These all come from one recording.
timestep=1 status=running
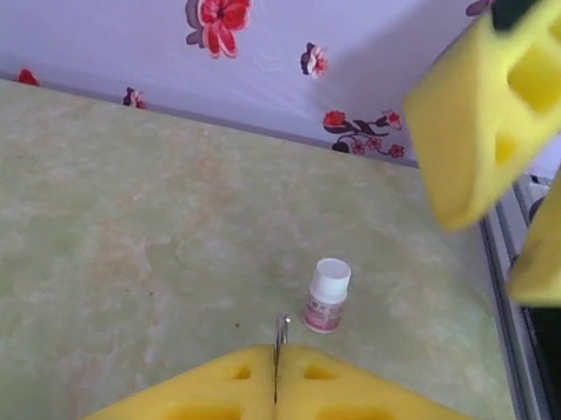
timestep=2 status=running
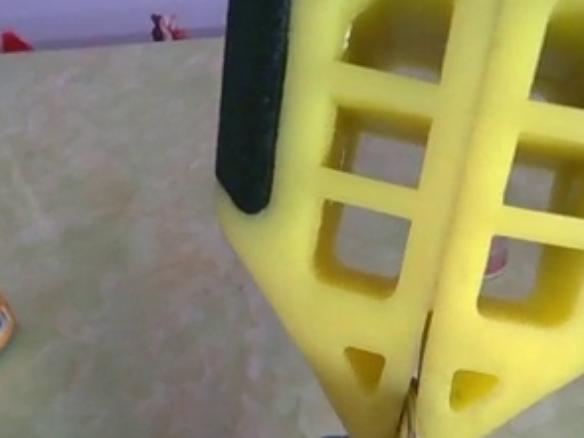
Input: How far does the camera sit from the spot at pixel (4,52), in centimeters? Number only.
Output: 86.1
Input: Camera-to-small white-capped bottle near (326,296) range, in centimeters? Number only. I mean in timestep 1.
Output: 39.5
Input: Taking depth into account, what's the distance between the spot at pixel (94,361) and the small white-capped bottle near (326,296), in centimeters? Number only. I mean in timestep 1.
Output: 16.3
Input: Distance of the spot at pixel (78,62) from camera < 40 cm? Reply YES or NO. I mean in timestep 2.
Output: NO.
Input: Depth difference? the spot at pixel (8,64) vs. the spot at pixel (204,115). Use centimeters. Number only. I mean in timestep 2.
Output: 16.2
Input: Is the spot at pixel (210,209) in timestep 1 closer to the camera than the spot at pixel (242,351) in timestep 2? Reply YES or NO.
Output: NO.
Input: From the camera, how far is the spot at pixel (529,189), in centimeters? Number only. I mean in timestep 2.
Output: 8.0
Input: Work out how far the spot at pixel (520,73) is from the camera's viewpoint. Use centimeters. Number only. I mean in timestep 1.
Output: 10.7
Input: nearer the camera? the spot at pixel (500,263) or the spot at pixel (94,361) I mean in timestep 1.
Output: spot at pixel (94,361)
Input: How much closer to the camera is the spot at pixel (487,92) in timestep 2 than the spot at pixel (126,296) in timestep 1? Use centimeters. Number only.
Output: 34.3
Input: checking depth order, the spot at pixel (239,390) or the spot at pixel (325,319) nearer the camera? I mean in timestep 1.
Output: spot at pixel (239,390)
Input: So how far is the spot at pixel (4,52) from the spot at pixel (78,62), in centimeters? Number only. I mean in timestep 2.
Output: 16.7
